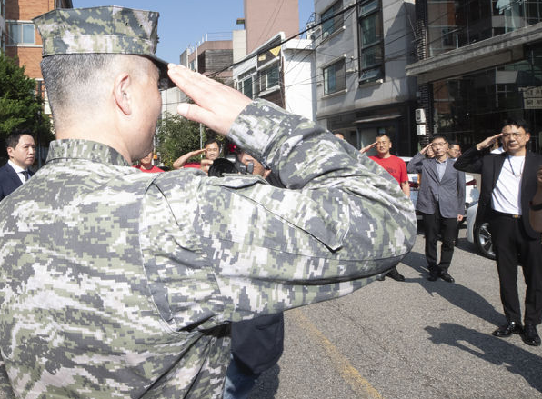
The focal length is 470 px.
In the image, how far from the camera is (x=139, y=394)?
38.0 inches

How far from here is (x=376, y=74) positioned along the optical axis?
71.9 ft

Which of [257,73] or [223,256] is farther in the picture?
[257,73]

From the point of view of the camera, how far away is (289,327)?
16.5 feet

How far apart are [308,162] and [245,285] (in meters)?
0.29

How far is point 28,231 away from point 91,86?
364 millimetres

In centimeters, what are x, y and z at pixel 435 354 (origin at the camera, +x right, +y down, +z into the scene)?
(145, 137, 427)

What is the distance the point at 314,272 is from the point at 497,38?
15.7m

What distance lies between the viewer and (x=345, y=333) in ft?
15.8

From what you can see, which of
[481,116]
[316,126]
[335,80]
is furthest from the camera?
[335,80]

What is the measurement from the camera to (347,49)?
80.0ft

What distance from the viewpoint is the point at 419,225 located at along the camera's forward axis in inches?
464

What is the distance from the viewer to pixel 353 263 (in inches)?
36.8

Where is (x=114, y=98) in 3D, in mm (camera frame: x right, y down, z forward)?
(-367, -236, 1091)

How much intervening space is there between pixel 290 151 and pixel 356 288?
32cm

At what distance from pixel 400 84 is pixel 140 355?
20836mm

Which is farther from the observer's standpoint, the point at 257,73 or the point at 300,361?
the point at 257,73

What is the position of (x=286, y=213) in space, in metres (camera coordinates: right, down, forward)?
(0.03, 0.03, 0.89)

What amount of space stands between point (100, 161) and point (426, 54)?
62.2 ft

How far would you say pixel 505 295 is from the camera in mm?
4815

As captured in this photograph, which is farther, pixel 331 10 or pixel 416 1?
pixel 331 10

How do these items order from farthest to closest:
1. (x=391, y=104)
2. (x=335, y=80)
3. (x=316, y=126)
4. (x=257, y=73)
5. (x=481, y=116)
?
(x=257, y=73) > (x=335, y=80) > (x=391, y=104) > (x=481, y=116) > (x=316, y=126)

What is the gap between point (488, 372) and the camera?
3913 mm
